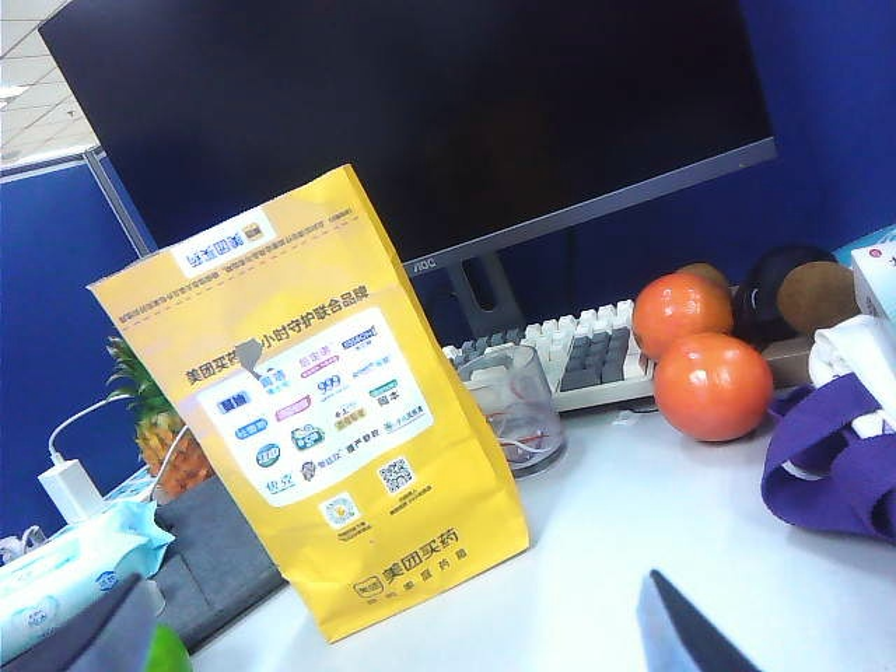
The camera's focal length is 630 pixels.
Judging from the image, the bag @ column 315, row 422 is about 10.6 inches long.
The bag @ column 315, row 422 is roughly 6.0 inches across.
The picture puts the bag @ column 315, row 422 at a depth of 15.1 inches.
